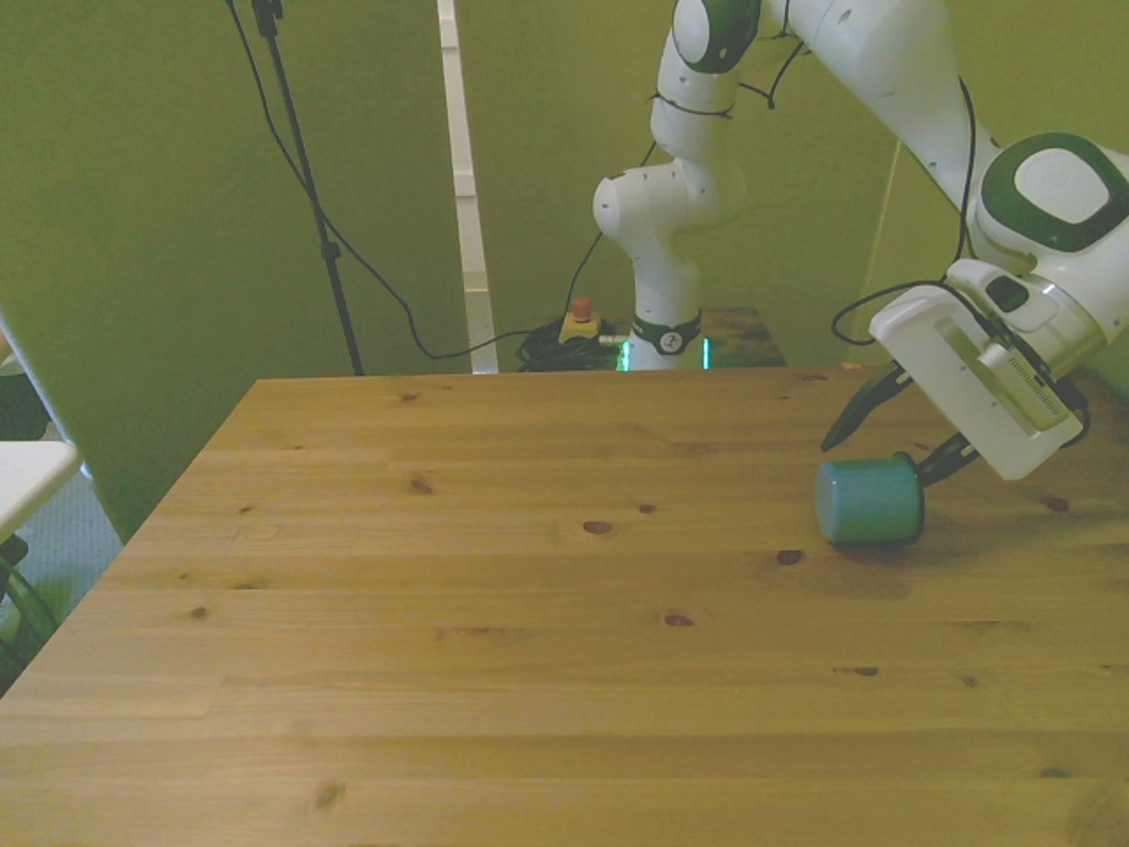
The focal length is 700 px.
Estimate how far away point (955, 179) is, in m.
0.71
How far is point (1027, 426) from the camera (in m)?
0.61
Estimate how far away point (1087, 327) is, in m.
0.55
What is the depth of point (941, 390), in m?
0.61
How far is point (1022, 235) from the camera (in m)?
0.58
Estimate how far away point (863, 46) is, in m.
0.65
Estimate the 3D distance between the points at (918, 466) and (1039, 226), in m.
0.23
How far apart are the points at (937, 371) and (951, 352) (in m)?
0.02
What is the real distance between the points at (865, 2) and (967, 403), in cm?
37.9
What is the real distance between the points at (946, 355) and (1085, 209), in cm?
14.5
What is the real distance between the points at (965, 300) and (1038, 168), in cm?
11.9
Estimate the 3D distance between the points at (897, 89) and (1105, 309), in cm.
28.6
